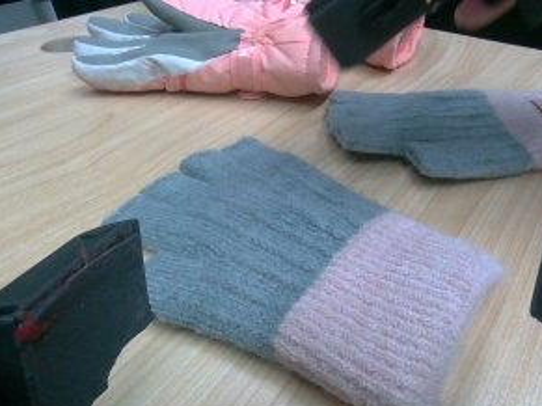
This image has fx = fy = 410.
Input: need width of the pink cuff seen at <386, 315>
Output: roughly 5.1cm
